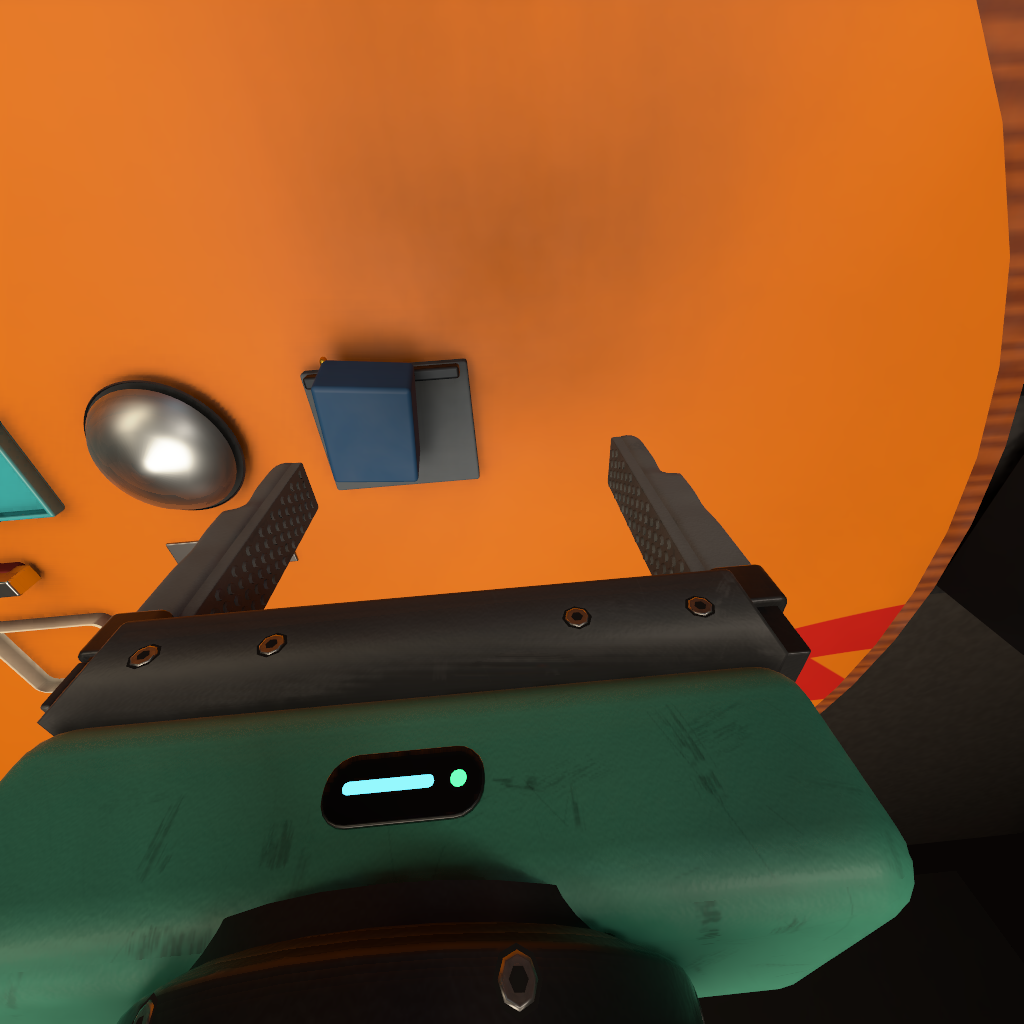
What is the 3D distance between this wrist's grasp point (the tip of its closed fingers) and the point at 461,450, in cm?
16.4

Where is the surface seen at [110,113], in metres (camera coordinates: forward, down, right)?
(0.217, -0.198, -0.199)

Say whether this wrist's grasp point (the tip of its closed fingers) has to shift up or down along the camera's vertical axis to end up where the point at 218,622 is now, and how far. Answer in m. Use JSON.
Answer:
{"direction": "down", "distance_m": 0.034}

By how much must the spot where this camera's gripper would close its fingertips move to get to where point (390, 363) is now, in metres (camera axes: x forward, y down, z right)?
(0.105, -0.077, -0.056)

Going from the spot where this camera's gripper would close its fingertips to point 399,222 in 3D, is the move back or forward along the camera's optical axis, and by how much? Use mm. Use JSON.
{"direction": "forward", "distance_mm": 86}

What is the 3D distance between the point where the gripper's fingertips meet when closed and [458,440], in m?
0.16

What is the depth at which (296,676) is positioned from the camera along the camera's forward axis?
66 mm

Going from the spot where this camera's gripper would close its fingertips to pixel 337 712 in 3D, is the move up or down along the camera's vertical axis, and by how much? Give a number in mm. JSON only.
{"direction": "down", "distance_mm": 43}

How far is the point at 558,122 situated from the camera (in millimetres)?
230

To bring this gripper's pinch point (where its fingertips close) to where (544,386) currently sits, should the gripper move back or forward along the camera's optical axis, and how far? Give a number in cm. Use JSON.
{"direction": "forward", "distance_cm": 14.6}

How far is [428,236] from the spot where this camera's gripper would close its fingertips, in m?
0.17

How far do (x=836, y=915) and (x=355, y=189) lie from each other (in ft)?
1.04

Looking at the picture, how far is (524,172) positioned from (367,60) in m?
0.09

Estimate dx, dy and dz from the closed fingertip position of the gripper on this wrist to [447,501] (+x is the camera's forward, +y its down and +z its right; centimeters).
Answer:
(19.4, 0.6, -3.4)

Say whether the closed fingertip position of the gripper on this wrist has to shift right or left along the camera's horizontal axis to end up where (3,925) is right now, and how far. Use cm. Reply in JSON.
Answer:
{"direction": "left", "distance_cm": 3.2}

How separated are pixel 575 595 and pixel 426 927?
4.8 centimetres

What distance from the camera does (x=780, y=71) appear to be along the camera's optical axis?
0.22 metres

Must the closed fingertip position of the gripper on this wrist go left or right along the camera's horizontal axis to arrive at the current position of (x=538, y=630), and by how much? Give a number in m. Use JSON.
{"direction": "right", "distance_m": 0.023}

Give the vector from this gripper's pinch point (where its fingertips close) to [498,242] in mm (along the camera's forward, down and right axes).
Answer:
(95, -145, 11)

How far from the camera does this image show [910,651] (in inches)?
69.16
